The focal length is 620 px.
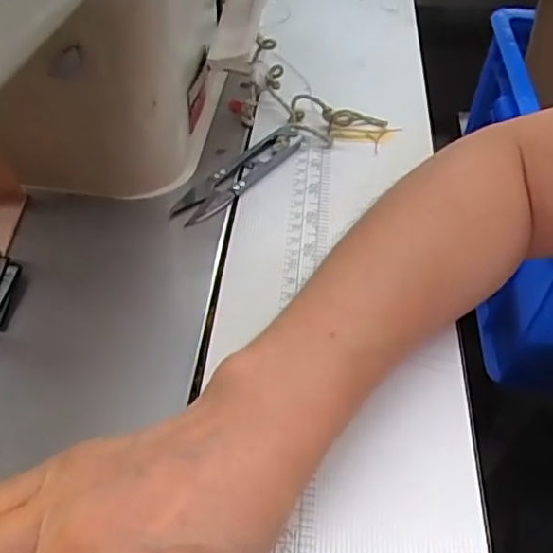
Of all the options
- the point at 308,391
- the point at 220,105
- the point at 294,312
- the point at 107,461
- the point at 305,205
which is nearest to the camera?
the point at 107,461

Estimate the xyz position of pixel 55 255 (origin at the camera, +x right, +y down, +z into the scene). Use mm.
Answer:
(-116, -11, 320)

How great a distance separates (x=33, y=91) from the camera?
0.304 m

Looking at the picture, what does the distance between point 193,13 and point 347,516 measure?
336mm

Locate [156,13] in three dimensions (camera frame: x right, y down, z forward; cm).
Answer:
(-5.8, -12.8, 29.5)

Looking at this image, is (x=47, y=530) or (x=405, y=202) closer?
(x=47, y=530)

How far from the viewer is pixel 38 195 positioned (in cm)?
34.8

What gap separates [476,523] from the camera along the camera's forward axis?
0.802ft

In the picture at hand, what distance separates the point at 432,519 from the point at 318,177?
0.672 feet

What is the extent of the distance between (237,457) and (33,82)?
0.212 m

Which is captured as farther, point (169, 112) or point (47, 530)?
point (169, 112)

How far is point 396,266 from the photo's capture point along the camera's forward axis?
0.272 meters

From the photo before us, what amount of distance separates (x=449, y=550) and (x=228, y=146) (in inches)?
10.16

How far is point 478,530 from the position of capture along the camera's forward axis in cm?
24.2

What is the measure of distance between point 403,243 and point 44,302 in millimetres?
176

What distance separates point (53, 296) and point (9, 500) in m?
0.130

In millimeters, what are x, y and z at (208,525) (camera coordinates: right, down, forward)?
(-20, 74, 186)

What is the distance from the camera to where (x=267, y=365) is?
226mm

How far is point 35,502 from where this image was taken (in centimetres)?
19.3

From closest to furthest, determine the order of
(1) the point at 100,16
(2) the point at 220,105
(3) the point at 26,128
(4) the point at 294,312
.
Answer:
(4) the point at 294,312 < (1) the point at 100,16 < (3) the point at 26,128 < (2) the point at 220,105

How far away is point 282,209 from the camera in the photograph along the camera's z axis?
355mm

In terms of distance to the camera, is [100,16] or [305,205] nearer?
[100,16]

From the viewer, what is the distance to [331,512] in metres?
0.244
